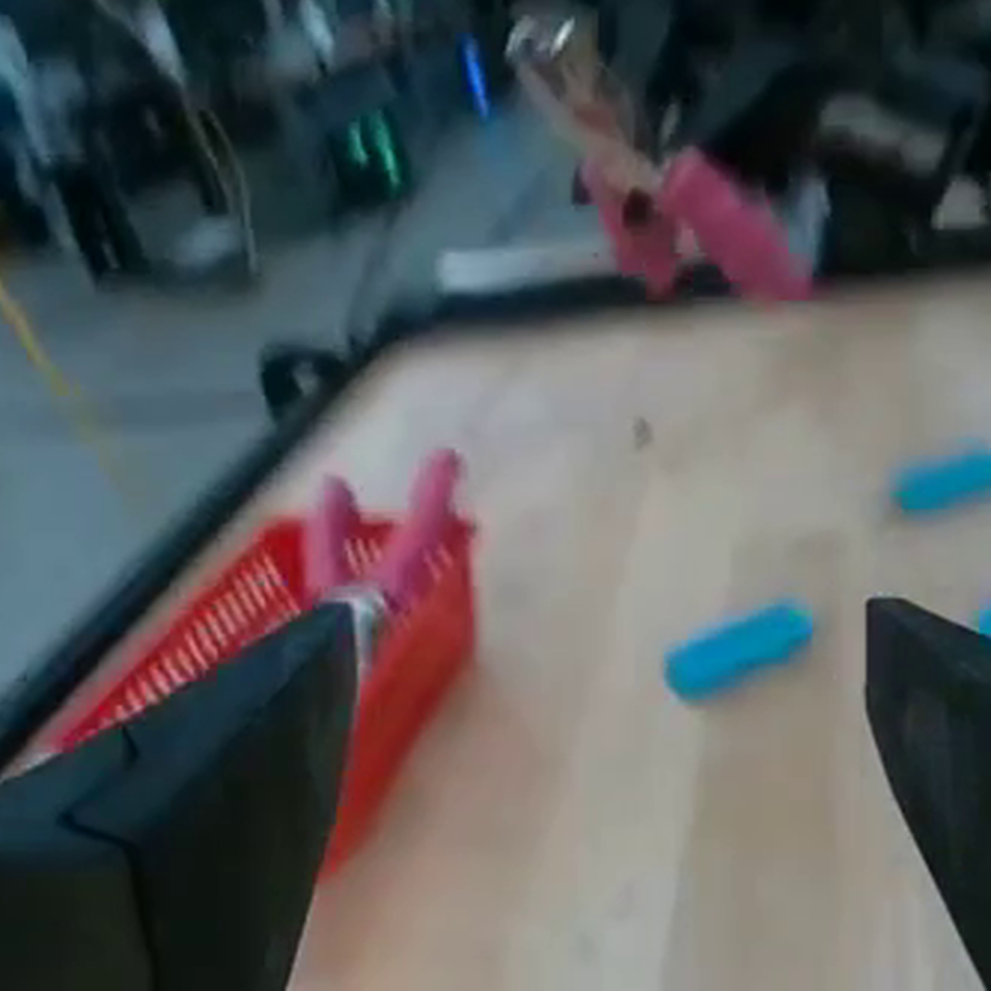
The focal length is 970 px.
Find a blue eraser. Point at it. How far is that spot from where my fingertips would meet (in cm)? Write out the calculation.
Where the fingertips would meet: at (600, 635), depth ≈ 11.0 cm
Blue eraser: at (757, 644), depth ≈ 36.4 cm
Ahead = object depth - fingertip depth = 36.4 - 11.0 = 25.4 cm
Right of the fingertips ≈ 8.3 cm
Down from the fingertips ≈ 4.8 cm
Total distance = √(ahead² + right² + down²) = √(25.4² + 8.3² + 4.8²) = 27.1 cm
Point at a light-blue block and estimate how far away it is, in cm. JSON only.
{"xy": [941, 483], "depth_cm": 42.3}
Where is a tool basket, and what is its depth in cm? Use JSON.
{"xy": [254, 599], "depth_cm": 42.0}
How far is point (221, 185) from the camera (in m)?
4.580
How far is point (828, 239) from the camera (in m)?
0.662
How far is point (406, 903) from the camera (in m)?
0.312
